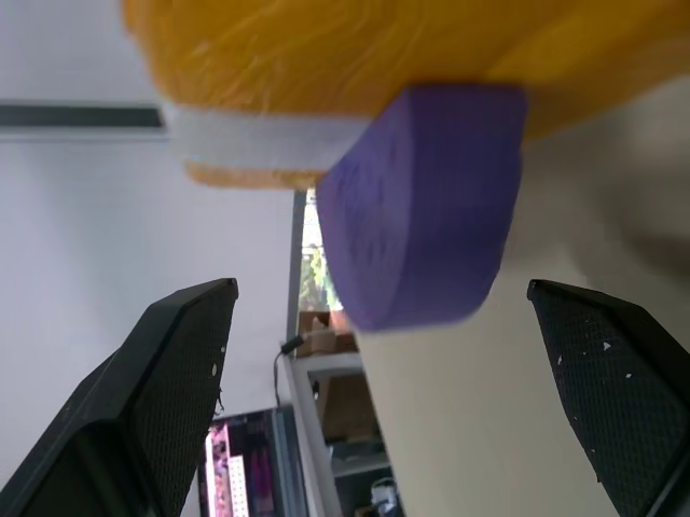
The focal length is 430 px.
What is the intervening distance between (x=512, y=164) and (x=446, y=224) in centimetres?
1.7

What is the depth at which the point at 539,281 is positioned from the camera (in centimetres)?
9.2

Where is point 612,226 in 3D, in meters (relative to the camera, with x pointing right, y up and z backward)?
(0.061, 0.008, -0.096)

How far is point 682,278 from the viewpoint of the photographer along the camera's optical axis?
0.088 m

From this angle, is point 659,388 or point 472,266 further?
point 472,266

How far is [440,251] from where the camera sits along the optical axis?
0.084 m

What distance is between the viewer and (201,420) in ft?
0.250

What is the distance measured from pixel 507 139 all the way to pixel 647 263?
0.152 feet

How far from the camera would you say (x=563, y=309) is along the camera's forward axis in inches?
3.40

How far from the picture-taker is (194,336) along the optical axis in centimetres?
7.6

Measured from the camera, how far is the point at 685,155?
8.1 centimetres

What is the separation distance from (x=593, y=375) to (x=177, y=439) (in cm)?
7.3

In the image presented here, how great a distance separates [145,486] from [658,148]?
11.1cm

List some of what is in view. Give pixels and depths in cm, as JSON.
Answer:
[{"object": "purple block", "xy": [426, 210], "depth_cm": 7.8}]

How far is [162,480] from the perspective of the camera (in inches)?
2.50

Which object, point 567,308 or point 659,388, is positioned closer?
point 659,388

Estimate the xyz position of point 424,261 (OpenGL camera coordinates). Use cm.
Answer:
(1.6, 0.0, -8.4)
